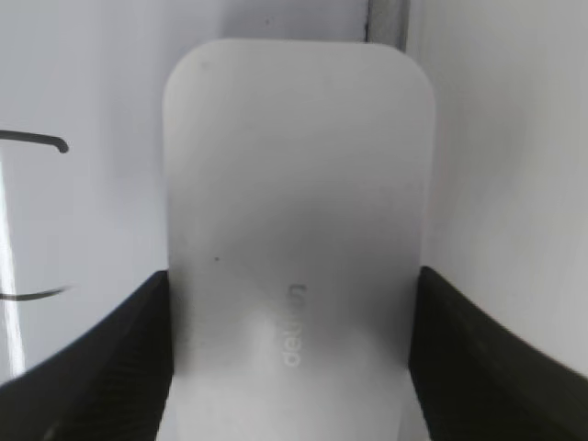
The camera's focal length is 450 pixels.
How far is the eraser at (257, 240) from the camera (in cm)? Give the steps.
True size ≈ 5.9 cm
Opposite edges: (168, 240), (421, 240)
Size in the image = 421 − 168 = 253 px
Distance from the camera = focal length × true size ÷ size in the image = 450 × 5.9 ÷ 253 = 10.5 cm
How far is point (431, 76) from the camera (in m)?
0.17
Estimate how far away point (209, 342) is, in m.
0.11
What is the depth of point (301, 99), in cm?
9.9
